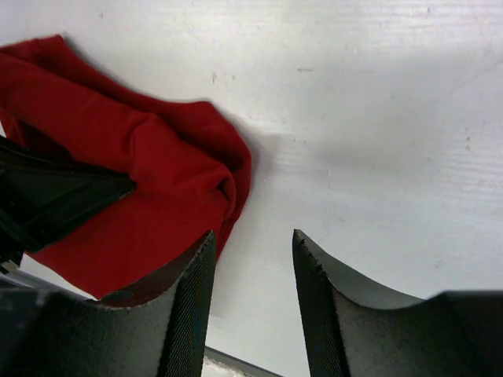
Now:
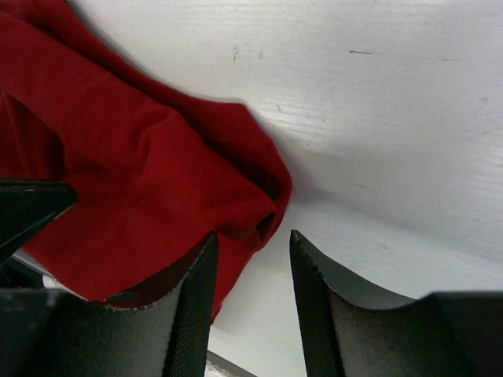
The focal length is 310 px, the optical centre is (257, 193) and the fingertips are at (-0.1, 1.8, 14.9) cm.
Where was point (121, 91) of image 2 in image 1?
[112, 105]
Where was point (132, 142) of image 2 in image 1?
[125, 146]
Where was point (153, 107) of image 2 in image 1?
[137, 115]
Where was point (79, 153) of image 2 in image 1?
[82, 160]
